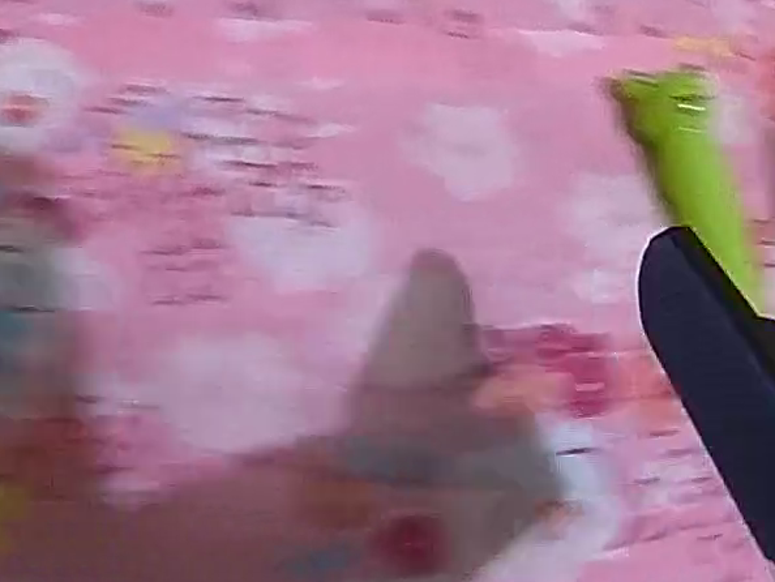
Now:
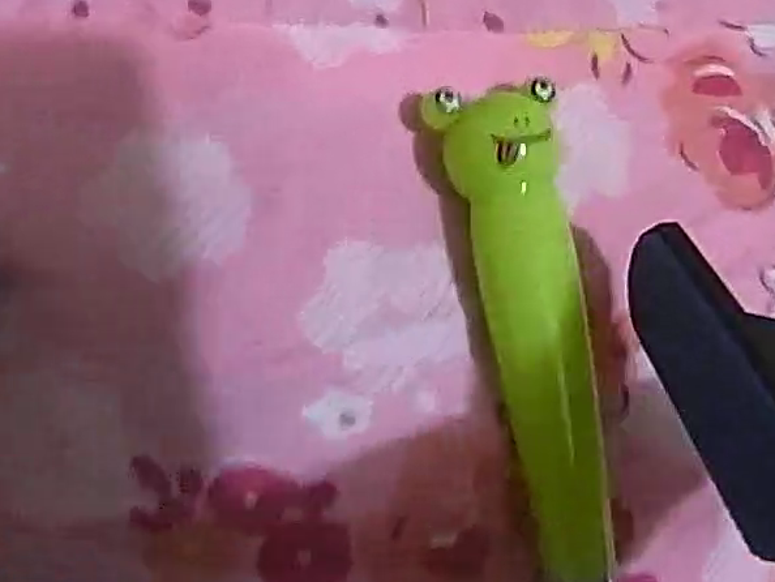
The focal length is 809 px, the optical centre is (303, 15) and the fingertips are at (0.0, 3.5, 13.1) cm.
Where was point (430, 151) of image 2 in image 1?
[626, 112]
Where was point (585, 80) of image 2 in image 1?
[712, 69]
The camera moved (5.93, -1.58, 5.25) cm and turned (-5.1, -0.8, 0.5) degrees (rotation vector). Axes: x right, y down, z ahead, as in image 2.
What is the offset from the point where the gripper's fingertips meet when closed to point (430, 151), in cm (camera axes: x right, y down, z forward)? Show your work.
Same point in image 1: (626, 112)
Lens distortion: too large to triangulate
Estimated depth ≈ 13.0 cm
Right of the camera = (x - centre x) * depth / focal length = (430 - 303) * 13.0 / 809 = 2.0 cm
Down from the camera = (y - centre y) * depth / focal length = (151 - 15) * 13.0 / 809 = 2.2 cm
Offset = (right, down, depth) - fingertips = (2.0, 2.2, 13.0) - (0.0, 3.5, 13.1) = (2.0, -1.3, -0.1) cm
Would closing now pinch that exact spot? maybe
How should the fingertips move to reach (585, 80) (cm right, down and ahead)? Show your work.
Same point in image 1: (712, 69)
Lens distortion: too large to triangulate
Estimated depth ≈ 14.0 cm
Right of the camera ≈ 5.1 cm
Down from the camera ≈ 1.2 cm
Offset = (right, down, depth) - fingertips = (5.1, 1.2, 14.0) - (0.0, 3.5, 13.1) = (5.1, -2.3, 0.9) cm
Would closing now pinch that exact spot? no
